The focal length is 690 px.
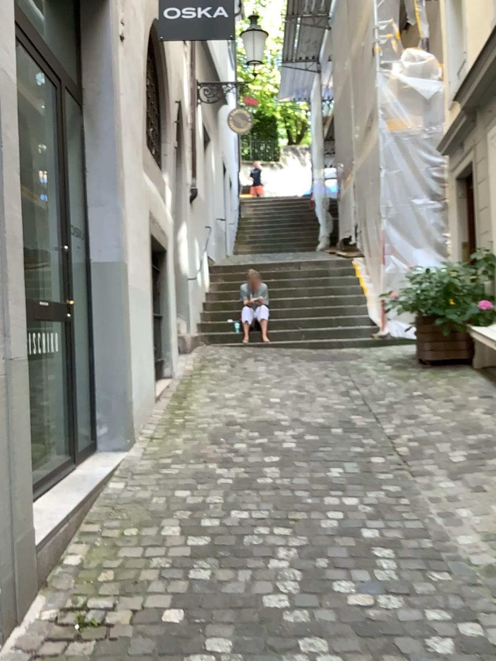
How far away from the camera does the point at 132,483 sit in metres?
3.98

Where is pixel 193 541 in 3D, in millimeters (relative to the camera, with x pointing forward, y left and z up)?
(3138, 247, -951)

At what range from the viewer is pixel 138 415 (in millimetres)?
4843

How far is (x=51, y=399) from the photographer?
13.7ft

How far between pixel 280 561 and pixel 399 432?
2190mm

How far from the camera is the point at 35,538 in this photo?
8.95ft

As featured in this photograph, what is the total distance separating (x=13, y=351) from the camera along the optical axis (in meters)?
2.49

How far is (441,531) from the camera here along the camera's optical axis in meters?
3.19

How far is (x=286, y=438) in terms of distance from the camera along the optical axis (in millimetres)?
4868

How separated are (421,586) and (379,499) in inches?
36.2

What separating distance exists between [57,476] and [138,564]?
1029 millimetres

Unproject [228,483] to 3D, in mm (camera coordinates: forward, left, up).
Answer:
(3934, 109, -866)

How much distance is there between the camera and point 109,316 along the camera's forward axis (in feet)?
15.6

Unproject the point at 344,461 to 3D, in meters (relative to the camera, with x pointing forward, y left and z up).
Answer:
(4.30, -0.60, -0.81)

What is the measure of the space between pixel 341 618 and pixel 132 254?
310cm

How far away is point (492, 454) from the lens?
422 cm
